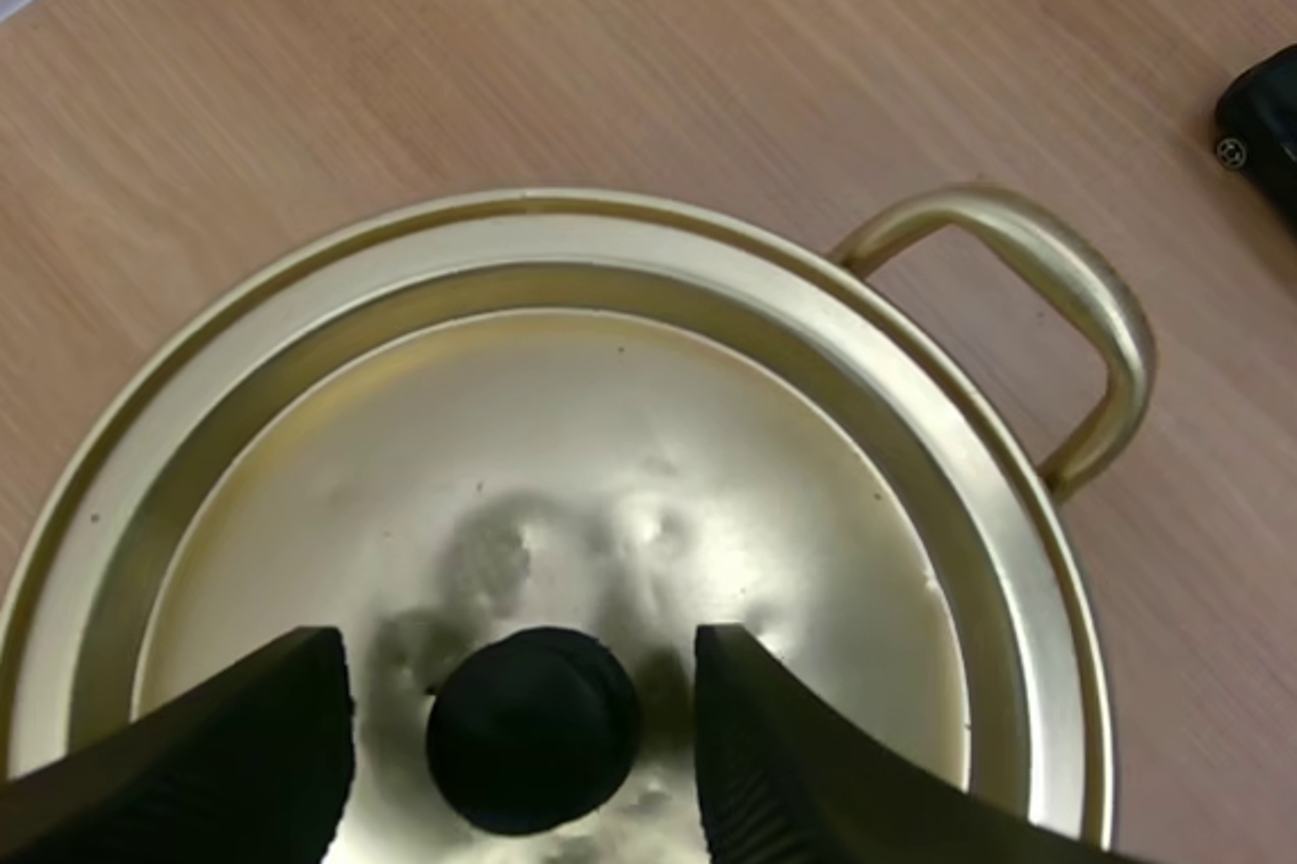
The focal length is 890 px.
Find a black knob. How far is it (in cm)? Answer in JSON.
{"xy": [534, 726], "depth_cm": 11.3}
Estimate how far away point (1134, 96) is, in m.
0.235
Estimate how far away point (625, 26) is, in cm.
24.0
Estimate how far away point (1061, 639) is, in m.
0.136
